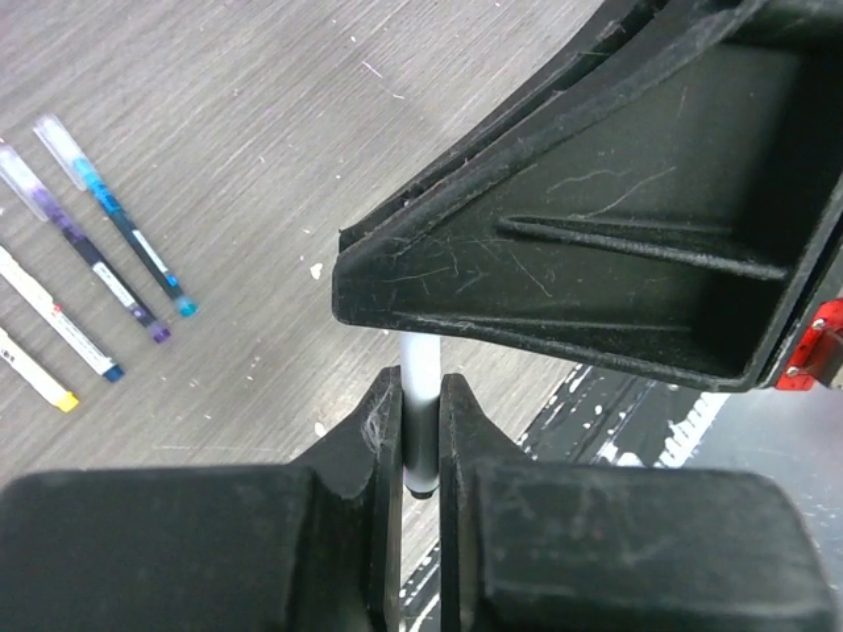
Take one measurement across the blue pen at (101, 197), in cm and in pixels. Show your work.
Real size ≈ 14.5 cm
Edge pixels: (41, 118), (191, 315)
Size in the image = √((191 − 41)² + (315 − 118)²) = 248 px
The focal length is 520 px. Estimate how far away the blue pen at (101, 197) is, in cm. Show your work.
Distance = focal length × real size ÷ size in the image = 520 × 14.5 ÷ 248 = 30.4 cm
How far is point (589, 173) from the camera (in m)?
0.088
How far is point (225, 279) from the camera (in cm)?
33.2
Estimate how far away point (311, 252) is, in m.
0.349
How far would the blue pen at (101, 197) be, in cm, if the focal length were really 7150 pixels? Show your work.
Distance = focal length × real size ÷ size in the image = 7150 × 14.5 ÷ 248 = 418.0 cm
